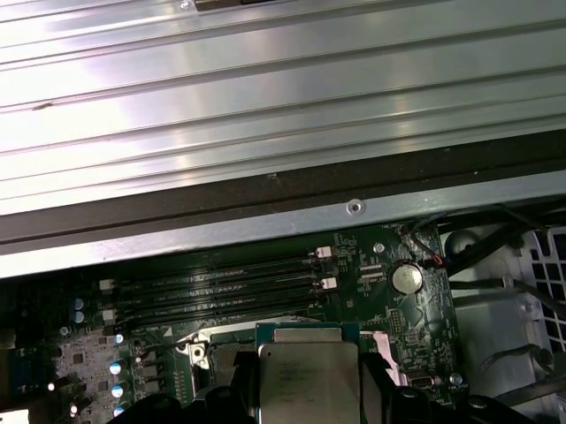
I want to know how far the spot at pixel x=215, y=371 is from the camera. ~9.3 inches
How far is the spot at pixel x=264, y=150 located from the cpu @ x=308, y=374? ~7.2 inches
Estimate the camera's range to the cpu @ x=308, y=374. ~5.7 inches
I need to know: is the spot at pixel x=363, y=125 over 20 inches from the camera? no
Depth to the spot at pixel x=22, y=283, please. ~9.8 inches
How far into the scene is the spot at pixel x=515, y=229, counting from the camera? ~9.7 inches
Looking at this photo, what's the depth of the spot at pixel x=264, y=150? ~11.1 inches
